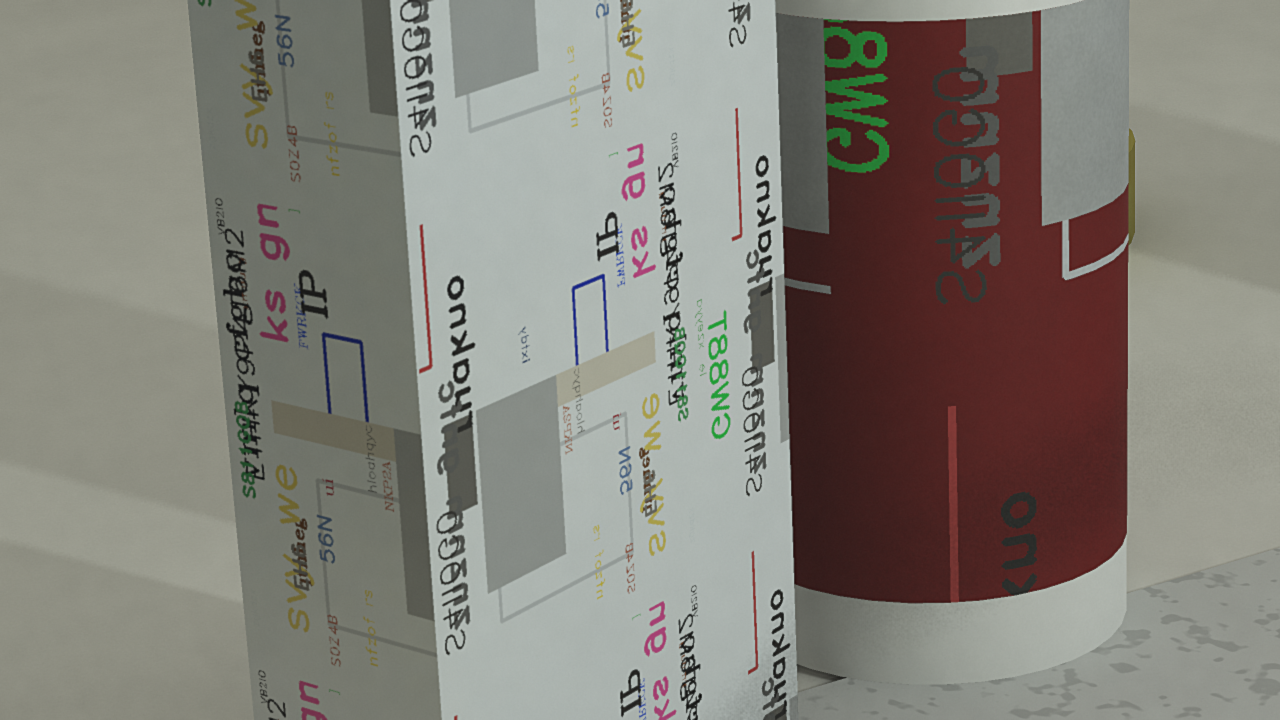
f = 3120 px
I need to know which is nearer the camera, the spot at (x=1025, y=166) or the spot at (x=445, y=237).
spot at (x=445, y=237)
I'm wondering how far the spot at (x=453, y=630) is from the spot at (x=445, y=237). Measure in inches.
2.2
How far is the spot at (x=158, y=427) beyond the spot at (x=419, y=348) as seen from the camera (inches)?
10.3
